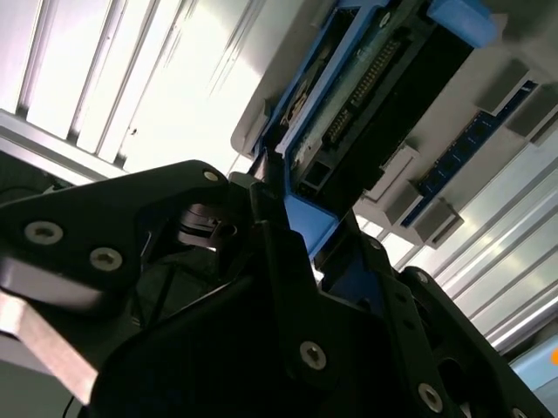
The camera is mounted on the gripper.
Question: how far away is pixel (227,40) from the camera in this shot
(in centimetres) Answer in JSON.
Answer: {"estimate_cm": 24.6}

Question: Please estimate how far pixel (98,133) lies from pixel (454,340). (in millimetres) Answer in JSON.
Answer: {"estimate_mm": 283}

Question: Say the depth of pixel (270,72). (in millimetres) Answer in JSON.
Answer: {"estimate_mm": 256}

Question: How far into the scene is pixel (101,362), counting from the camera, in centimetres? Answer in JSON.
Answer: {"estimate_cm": 5.8}

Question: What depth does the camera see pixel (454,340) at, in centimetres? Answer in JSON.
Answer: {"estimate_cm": 9.8}

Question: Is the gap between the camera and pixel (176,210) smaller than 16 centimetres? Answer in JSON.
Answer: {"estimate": true}

